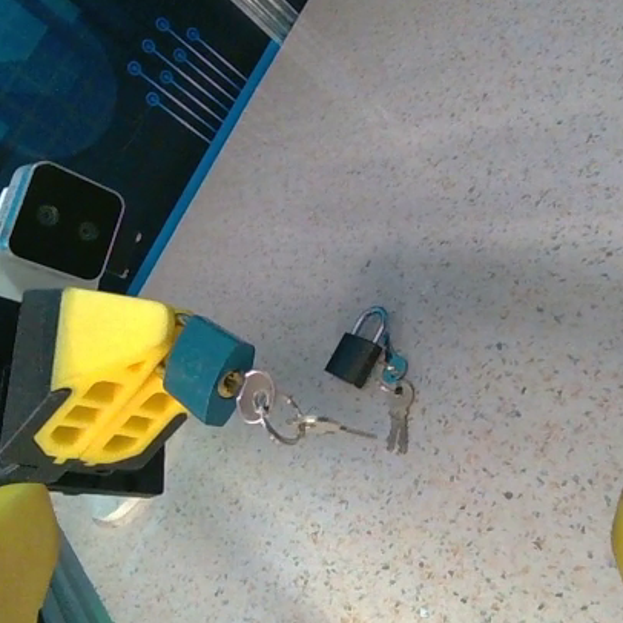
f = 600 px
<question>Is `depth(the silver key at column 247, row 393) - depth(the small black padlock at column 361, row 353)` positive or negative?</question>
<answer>negative</answer>
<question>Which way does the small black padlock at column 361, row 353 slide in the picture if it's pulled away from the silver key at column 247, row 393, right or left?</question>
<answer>right</answer>
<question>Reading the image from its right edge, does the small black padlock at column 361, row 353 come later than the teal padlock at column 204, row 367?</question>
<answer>no</answer>
